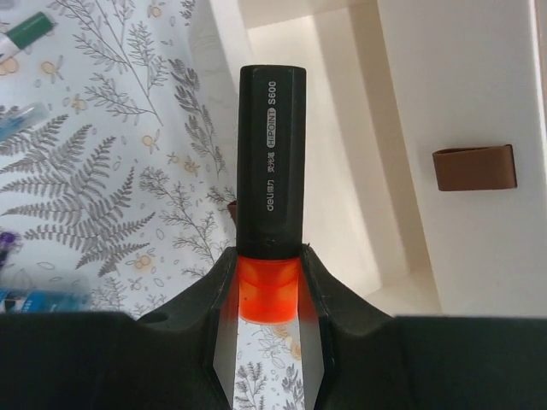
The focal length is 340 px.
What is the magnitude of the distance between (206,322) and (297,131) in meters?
0.078

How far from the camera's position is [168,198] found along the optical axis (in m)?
0.302

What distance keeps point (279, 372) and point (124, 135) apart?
29.0cm

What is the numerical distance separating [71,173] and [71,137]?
1.16 inches

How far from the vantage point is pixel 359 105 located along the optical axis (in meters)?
0.263

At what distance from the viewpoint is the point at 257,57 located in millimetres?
229

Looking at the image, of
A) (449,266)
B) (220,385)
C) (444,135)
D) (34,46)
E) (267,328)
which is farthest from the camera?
(267,328)

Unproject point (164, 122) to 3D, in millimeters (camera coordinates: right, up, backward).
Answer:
(-96, 75, -293)

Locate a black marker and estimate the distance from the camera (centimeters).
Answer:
(271, 154), 12.2 centimeters

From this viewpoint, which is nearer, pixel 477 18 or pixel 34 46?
pixel 477 18

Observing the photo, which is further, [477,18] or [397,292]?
[397,292]

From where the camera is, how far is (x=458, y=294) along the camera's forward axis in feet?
0.696

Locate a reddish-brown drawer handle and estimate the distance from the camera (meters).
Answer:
(472, 167), 0.160 meters

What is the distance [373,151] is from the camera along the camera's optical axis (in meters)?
0.274

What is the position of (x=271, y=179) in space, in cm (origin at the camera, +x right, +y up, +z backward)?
(-0.1, 1.1, -12.4)

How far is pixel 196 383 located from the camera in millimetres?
60

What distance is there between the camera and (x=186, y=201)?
12.13 inches

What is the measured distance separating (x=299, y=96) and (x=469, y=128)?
0.309 ft

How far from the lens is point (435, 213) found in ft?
0.658
